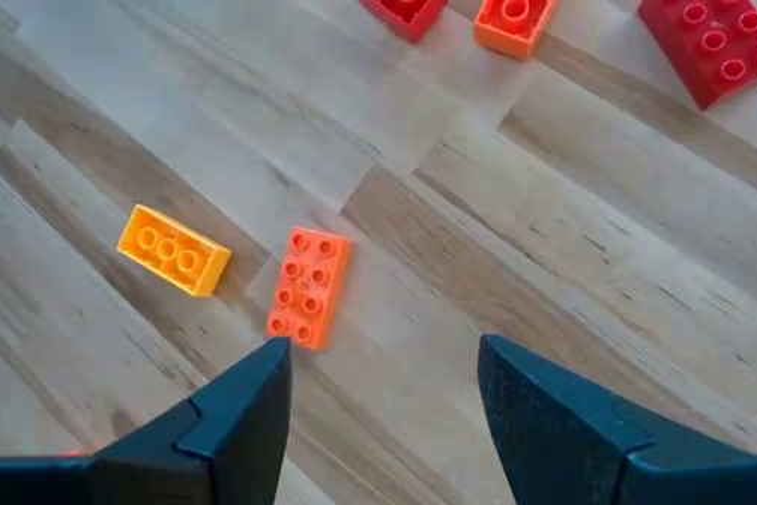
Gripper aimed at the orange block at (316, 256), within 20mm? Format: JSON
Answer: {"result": false}
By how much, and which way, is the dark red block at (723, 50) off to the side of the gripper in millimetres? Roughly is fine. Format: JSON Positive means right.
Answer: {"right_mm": 168}
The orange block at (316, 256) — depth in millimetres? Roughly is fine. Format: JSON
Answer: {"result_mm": 273}
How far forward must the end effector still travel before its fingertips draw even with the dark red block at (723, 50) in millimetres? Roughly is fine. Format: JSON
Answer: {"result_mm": 155}
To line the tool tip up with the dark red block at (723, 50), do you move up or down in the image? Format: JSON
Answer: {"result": "up"}
